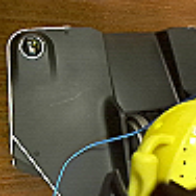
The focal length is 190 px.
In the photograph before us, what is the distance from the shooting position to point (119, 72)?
0.502 m

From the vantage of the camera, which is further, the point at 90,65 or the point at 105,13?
the point at 105,13

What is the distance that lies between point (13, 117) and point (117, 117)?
0.699 ft

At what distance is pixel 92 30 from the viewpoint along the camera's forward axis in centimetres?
47.7

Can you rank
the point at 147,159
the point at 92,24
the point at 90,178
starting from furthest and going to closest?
the point at 92,24, the point at 90,178, the point at 147,159

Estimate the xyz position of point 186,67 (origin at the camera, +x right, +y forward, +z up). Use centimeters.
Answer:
(24.1, 51.1, 8.2)

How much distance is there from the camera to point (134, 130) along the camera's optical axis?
356 mm

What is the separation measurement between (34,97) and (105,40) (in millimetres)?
252

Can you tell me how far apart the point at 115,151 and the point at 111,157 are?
0.017 meters

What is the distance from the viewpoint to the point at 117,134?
0.391m

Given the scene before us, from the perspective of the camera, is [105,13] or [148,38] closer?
[148,38]

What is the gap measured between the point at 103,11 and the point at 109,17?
47mm

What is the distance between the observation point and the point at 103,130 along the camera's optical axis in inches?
16.16

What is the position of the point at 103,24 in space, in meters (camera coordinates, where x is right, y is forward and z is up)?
(0.018, 0.645, 0.253)

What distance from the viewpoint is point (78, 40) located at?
0.464 m

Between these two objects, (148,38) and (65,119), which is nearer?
(65,119)

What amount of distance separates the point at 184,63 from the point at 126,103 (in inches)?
7.87

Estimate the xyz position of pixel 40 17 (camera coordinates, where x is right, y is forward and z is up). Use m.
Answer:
(-0.199, 0.658, 0.279)

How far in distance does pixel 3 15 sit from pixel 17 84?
0.361 metres

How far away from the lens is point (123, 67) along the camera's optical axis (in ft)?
1.666

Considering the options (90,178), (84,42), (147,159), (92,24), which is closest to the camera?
(147,159)

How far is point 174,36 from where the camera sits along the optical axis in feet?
1.735

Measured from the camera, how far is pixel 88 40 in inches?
18.49
